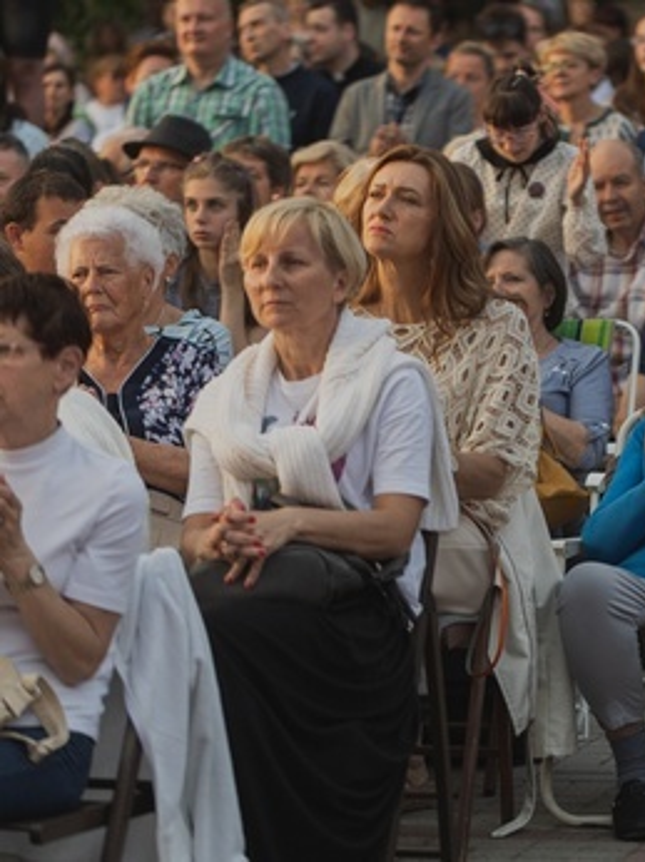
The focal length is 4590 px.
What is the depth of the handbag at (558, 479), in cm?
1392.2
